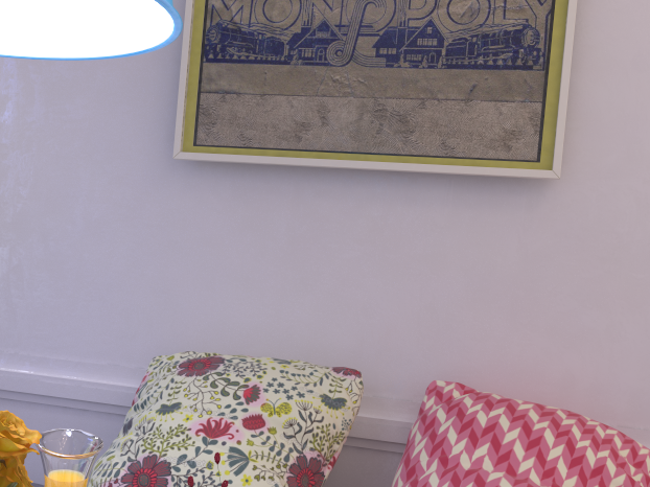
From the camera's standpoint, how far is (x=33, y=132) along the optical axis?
2.59m

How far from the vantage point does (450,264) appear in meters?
2.34

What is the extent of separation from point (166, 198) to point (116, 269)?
243mm

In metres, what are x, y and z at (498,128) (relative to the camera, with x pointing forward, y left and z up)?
(2.28, -0.41, 0.27)

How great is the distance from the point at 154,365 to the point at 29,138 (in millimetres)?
777

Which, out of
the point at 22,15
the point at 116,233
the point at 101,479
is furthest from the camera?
the point at 116,233

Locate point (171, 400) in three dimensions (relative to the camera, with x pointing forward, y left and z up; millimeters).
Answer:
(2121, 356, -366)

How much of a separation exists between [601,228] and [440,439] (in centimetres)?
66

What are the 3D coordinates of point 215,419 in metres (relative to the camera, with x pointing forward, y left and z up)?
(2.05, 0.24, -0.40)

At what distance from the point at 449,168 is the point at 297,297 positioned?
0.51 m

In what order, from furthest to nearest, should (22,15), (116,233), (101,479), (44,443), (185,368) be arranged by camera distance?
1. (116,233)
2. (185,368)
3. (101,479)
4. (22,15)
5. (44,443)

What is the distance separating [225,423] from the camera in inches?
80.5

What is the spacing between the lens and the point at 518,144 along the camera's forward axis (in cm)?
226

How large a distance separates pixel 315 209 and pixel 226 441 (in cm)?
69

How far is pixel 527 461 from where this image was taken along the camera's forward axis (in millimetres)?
1951

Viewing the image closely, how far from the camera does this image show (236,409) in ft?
6.81

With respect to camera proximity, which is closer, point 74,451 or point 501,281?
point 74,451

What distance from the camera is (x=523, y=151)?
89.1 inches

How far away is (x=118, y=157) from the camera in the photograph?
254 centimetres

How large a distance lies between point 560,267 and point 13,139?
1.53m

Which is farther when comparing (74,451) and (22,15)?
(22,15)

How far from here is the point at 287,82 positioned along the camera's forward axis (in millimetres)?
2385
